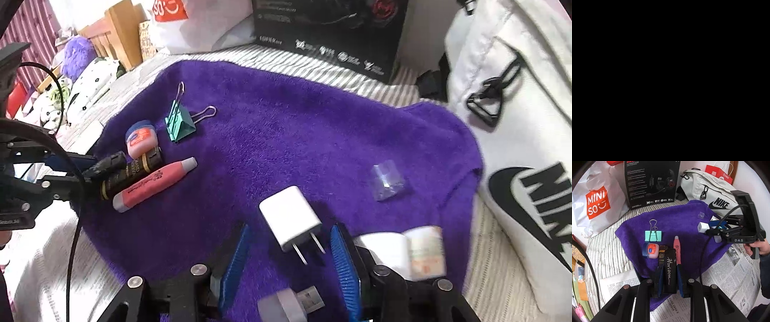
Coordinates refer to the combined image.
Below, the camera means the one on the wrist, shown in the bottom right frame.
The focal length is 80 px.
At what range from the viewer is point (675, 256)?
125 millimetres

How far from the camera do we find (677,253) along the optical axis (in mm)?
165

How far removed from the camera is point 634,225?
19.0 cm

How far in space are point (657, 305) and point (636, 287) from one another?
0.086 meters

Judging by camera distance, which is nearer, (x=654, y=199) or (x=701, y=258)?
(x=701, y=258)

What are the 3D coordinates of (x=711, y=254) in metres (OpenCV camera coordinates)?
(0.112, 0.019, 0.184)

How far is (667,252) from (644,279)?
0.207 feet

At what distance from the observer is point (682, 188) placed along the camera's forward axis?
303 mm

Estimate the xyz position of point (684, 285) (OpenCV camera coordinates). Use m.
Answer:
(0.016, 0.041, 0.073)

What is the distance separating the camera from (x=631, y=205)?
9.83 inches

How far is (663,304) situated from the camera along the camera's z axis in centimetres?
12.1

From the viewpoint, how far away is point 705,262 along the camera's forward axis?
0.170m

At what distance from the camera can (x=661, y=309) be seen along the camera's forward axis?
0.113 metres

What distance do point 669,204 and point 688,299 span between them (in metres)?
0.362

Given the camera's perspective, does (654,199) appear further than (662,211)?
Yes

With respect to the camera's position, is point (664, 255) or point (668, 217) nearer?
point (664, 255)

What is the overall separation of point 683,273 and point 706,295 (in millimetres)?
42
